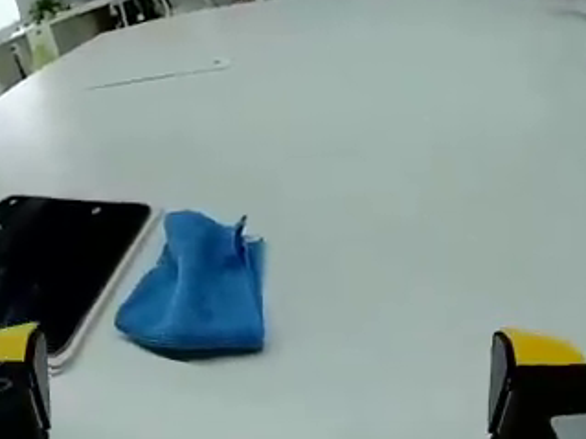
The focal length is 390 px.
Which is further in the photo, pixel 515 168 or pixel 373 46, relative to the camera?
pixel 373 46

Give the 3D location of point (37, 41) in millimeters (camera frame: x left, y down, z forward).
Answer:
(2590, -1754, 2989)

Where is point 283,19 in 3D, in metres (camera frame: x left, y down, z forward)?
(0.013, -0.467, 0.820)

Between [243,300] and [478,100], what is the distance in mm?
345

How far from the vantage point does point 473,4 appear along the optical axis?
0.749m

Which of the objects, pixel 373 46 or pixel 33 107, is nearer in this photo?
pixel 373 46

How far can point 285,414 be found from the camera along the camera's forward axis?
17.8 centimetres

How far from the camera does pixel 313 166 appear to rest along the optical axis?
0.339 metres

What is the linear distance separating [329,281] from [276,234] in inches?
2.39

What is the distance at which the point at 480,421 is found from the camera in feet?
0.509

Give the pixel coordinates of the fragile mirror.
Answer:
(41, 263)

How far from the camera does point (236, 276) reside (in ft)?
0.771

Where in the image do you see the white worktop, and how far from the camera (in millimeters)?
(430, 193), 287 millimeters

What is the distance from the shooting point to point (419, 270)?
23.5cm

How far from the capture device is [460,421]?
0.158 meters

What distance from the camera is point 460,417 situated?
0.160 meters

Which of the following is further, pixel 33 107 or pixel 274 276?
pixel 33 107

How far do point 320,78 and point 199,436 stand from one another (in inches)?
17.87

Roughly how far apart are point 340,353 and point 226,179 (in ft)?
0.650
